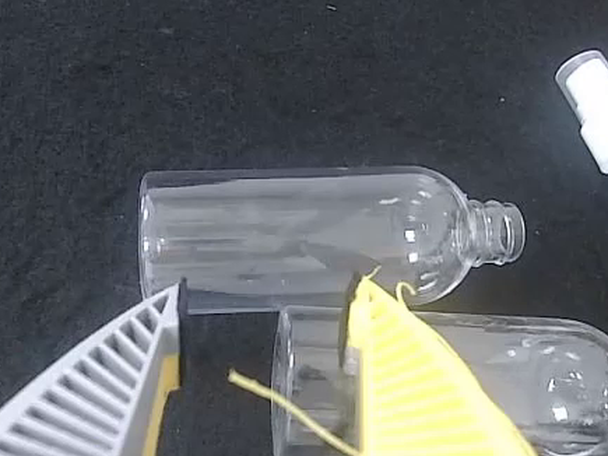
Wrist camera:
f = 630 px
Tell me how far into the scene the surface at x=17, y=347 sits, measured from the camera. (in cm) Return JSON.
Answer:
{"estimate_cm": 19.2}
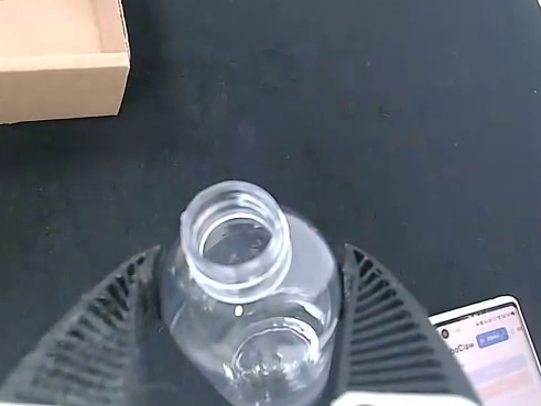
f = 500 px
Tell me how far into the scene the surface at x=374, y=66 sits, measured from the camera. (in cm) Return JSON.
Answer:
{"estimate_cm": 32.7}
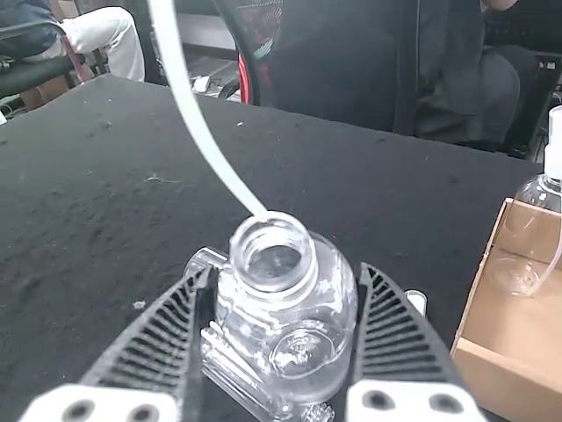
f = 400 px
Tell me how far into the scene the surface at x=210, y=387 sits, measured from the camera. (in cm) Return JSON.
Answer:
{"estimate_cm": 26.7}
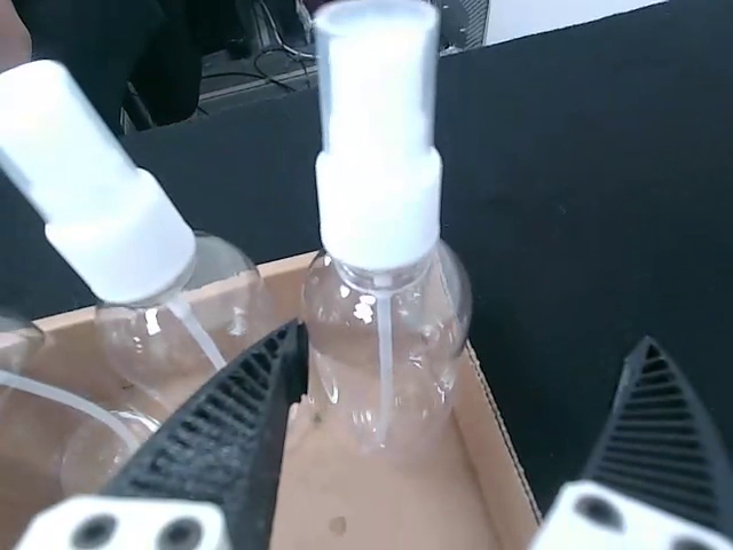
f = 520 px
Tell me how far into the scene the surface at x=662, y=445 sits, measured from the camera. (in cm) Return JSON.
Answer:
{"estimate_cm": 8.4}
